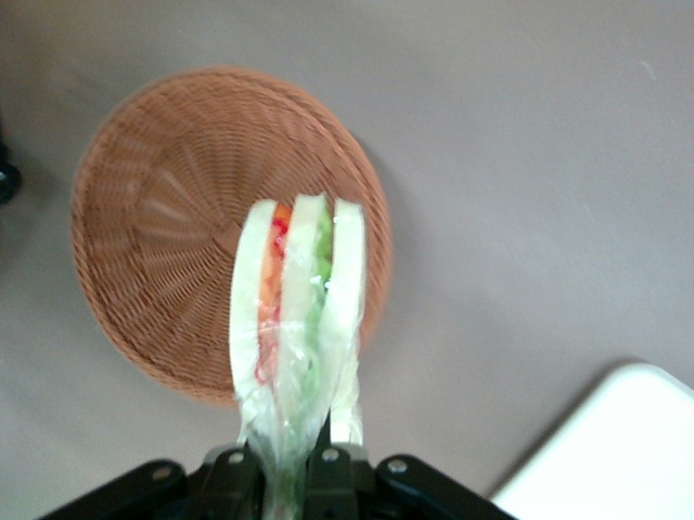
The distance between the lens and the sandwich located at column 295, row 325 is 15.0 cm.
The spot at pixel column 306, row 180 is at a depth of 37.9 cm.
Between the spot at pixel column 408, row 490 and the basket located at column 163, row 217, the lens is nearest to the spot at pixel column 408, row 490.
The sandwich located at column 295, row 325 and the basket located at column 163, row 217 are 31.2 cm apart.
